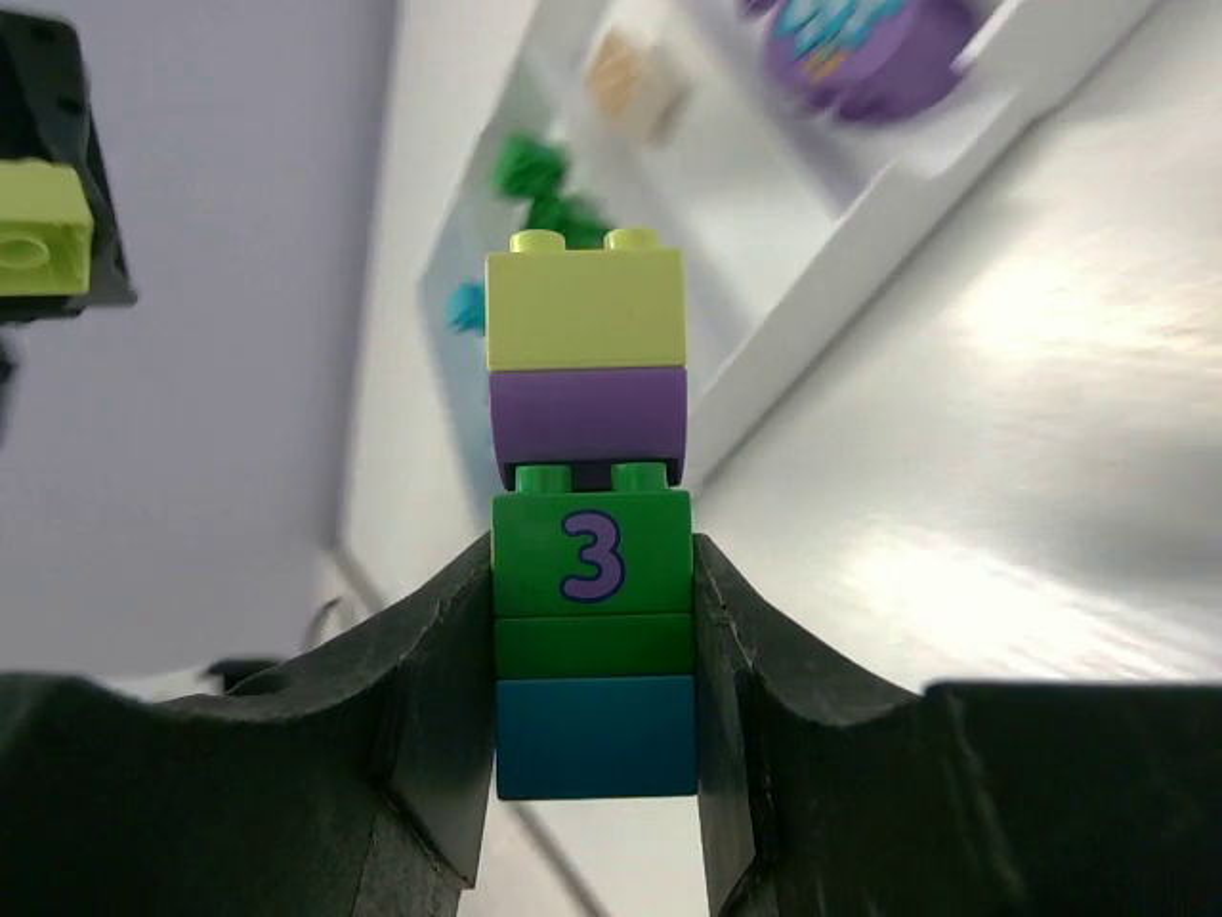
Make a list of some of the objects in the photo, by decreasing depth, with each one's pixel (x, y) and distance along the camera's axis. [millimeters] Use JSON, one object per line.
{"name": "blue toy block", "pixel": [466, 304], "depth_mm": 474}
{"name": "green toy block", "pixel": [526, 169], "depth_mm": 421}
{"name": "beige toy block", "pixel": [638, 88], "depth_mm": 336}
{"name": "white tray", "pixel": [785, 226], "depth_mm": 290}
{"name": "purple toy", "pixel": [871, 62], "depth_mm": 219}
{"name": "green toy block", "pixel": [46, 220], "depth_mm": 200}
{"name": "purple toy", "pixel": [590, 421], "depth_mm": 121}
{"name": "green toy block", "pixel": [625, 549], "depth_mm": 120}
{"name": "yellow toy block", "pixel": [550, 306], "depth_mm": 120}
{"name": "green toy block", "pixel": [585, 646], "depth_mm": 119}
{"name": "blue toy block", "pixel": [571, 738], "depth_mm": 118}

